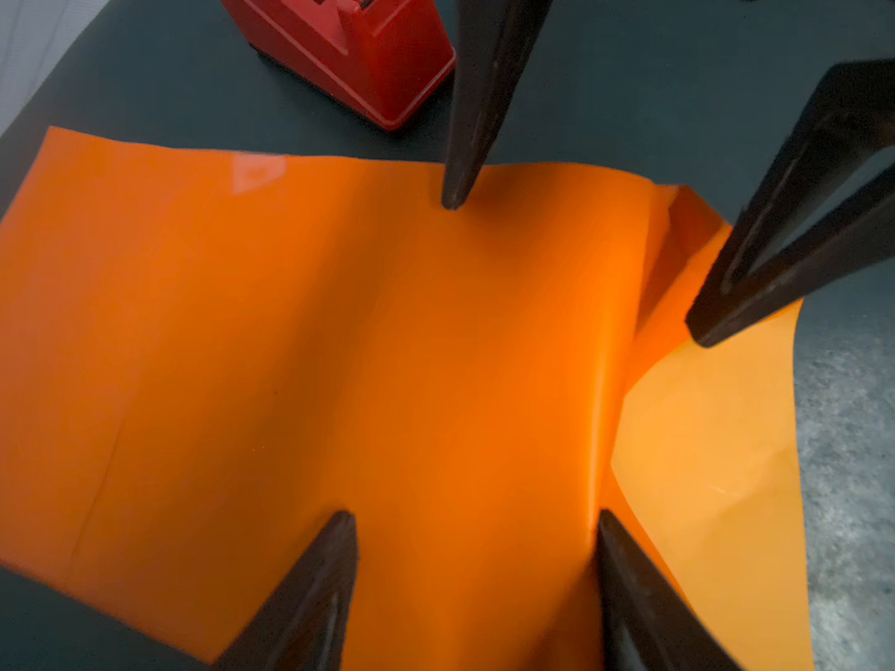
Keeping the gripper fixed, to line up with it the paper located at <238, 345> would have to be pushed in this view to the right.
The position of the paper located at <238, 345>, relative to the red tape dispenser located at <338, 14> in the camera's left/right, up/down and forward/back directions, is 0.4 in to the left, 5.3 in down and 2.5 in back.
